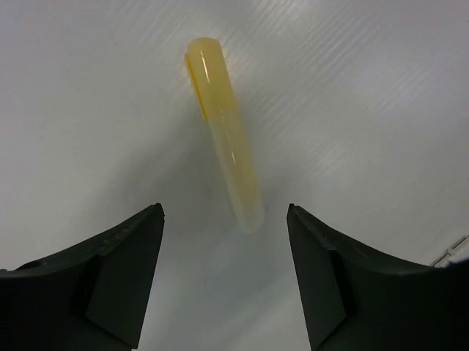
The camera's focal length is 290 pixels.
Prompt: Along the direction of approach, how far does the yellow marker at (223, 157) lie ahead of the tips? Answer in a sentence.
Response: The along-axis distance from the fingertips to the yellow marker at (223, 157) works out to 1.8 in.

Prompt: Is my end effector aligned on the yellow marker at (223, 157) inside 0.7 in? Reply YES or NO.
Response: YES.

